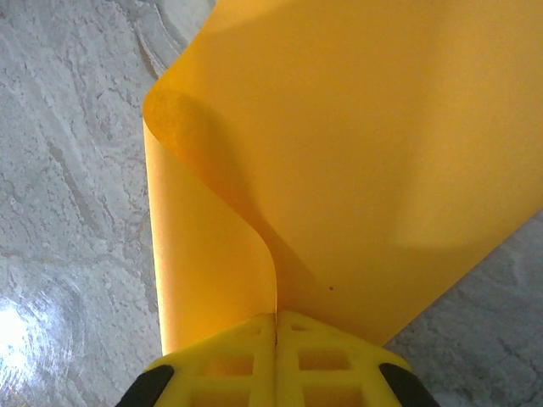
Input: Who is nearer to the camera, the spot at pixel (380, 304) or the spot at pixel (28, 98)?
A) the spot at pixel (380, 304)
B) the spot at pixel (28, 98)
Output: A
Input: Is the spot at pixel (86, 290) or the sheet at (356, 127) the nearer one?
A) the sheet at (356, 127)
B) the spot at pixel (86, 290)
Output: A
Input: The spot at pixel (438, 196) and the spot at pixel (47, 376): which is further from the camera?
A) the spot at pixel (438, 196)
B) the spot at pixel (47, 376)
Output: B
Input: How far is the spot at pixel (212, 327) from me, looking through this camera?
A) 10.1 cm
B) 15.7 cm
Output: A
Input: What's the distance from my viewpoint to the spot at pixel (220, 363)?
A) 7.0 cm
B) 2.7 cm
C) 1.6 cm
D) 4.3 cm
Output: A
